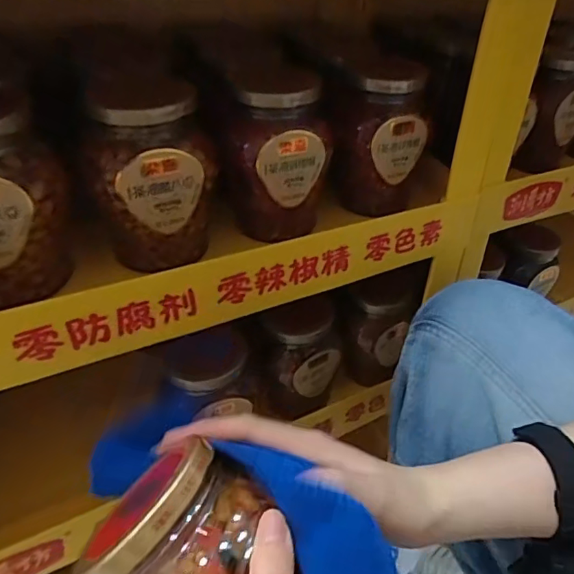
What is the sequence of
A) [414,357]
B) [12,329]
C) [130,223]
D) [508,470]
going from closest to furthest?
1. [508,470]
2. [12,329]
3. [130,223]
4. [414,357]

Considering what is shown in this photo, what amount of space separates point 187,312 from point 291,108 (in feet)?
0.540

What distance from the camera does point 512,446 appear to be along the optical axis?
31.0 cm

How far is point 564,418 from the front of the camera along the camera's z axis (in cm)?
35.2

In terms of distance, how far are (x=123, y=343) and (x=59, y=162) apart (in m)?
0.127

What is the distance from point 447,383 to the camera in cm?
38.9

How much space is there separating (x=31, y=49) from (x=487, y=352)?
40.8cm

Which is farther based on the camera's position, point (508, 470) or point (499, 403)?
point (499, 403)

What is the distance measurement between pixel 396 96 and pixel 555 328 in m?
0.226

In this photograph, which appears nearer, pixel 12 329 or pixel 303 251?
pixel 12 329

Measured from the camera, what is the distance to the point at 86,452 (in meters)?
0.576

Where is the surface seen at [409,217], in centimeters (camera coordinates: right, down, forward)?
(10.6, -6.0, 42.2)

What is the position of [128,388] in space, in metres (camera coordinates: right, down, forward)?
(-0.174, 0.113, 0.615)

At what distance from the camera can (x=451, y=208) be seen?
43.7 centimetres

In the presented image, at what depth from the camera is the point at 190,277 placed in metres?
0.366

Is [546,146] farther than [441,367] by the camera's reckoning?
Yes

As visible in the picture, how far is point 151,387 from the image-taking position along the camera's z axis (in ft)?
2.046

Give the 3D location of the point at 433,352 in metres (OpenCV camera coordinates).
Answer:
(0.118, 0.051, 0.396)

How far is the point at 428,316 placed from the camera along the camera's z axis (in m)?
0.408

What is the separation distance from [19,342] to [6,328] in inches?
0.47

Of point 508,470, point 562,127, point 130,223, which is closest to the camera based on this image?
point 508,470

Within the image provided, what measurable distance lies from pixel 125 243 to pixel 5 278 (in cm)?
7.8

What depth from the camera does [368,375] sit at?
0.577 meters
